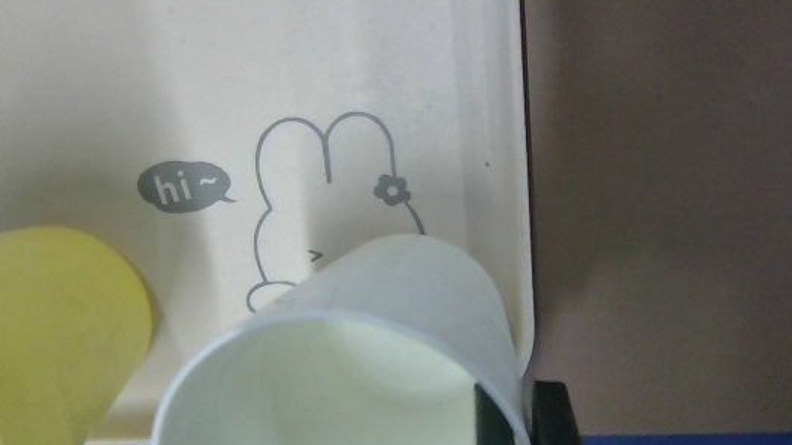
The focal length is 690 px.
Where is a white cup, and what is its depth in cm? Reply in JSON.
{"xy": [347, 383], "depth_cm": 21.7}
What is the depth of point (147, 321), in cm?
21.3
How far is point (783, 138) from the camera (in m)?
0.203
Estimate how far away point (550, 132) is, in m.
0.205
